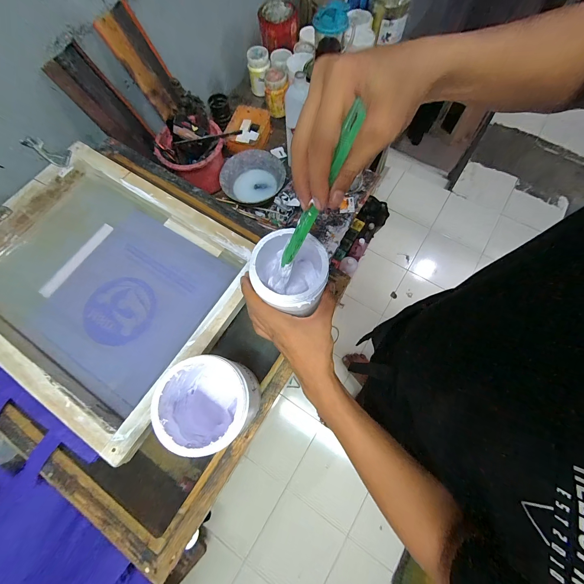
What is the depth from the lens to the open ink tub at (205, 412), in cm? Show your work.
Edge pixels: (150, 405), (259, 405)
True size across the view ≈ 13.9 cm
Size in pixels = 259 − 150 = 109 px
Focal length ≈ 270 px
Distance = focal length × true size / size in pixels = 270 × 13.9 / 109 = 34.4 cm
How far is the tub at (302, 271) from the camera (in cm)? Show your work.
Edge pixels: (291, 228), (291, 315)
True size across the view ≈ 11.9 cm
Size in pixels = 315 − 228 = 87 px
Distance = focal length × true size / size in pixels = 270 × 11.9 / 87 = 36.9 cm
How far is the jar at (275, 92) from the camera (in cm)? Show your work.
Edge pixels: (276, 66), (276, 118)
True size across the view ≈ 14.8 cm
Size in pixels = 118 − 66 = 52 px
Distance = focal length × true size / size in pixels = 270 × 14.8 / 52 = 76.8 cm
